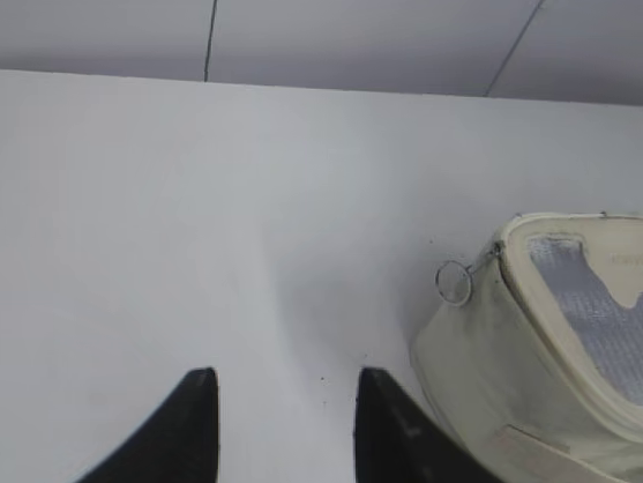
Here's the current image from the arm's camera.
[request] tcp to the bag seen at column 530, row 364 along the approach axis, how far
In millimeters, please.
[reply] 172mm.
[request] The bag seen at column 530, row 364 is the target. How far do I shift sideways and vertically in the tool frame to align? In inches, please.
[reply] Right: 5.3in / down: 3.6in.
